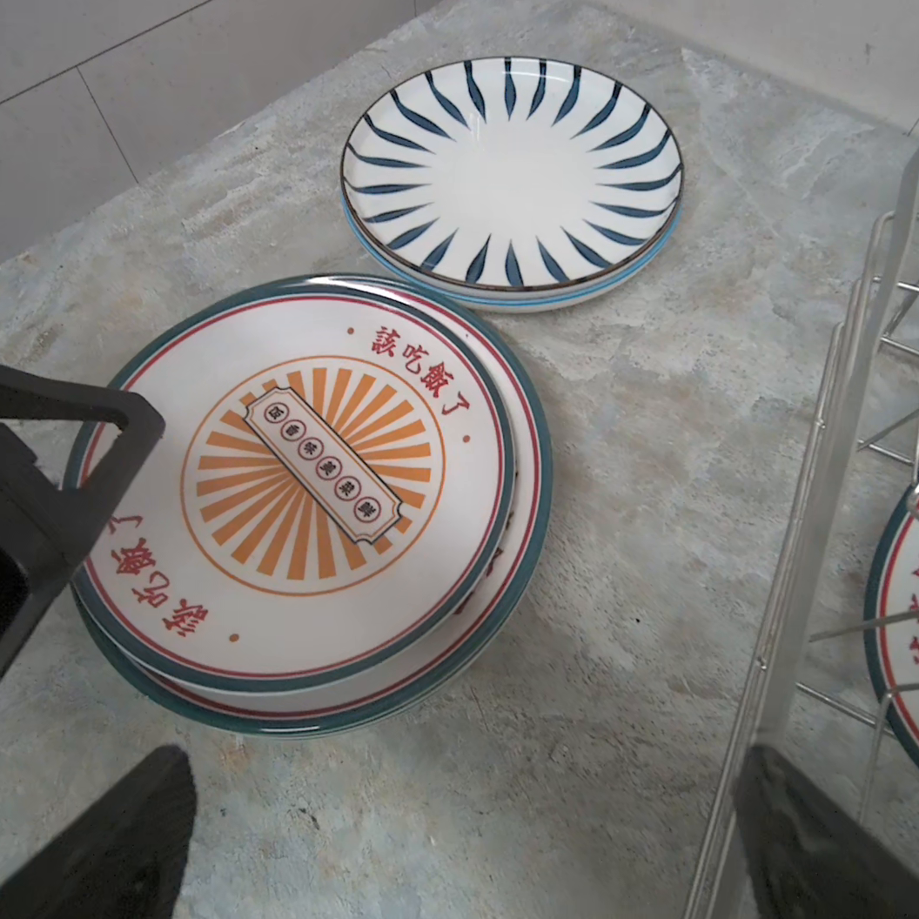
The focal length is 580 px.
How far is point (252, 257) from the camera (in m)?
0.358
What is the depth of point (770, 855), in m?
0.081
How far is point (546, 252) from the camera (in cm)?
32.8
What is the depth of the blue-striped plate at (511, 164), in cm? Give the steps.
Actual size: about 20.2 cm
Edge pixels: (342, 183), (681, 183)
Apparent size = 681 - 342 = 339 px
Depth = focal length * actual size / apparent size = 580 * 20.2 / 339 = 34.6 cm
